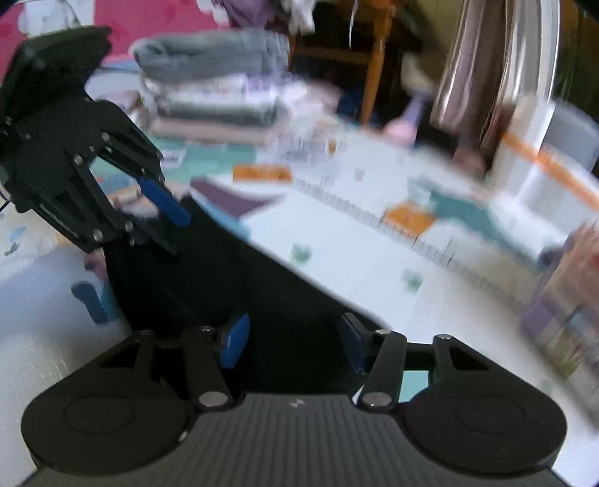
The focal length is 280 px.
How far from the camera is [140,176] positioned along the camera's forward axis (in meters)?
0.190

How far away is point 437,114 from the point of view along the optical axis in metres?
0.660

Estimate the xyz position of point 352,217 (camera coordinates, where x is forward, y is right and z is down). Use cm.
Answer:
(34.3, 6.9, -4.4)

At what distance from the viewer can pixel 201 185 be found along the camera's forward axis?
353 mm

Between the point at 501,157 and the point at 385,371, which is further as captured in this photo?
the point at 501,157

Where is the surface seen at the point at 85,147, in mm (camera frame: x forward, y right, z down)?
(147, -154, -77)

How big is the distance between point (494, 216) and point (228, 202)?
0.493 m

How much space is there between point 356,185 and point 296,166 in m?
0.105

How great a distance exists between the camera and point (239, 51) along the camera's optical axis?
0.349 m

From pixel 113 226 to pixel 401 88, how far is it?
931 millimetres

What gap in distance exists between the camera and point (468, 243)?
347 mm

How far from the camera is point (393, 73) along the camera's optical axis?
2.517 feet

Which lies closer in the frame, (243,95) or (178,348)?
(178,348)

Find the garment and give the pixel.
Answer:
(225, 285)

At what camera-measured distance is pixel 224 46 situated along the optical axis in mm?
342

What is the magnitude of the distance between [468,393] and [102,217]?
0.203 m

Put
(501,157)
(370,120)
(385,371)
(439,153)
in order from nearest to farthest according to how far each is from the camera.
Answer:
1. (385,371)
2. (501,157)
3. (439,153)
4. (370,120)

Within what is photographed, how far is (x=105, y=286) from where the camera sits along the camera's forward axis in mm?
198

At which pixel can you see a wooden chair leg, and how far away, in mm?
(374, 75), 722 mm
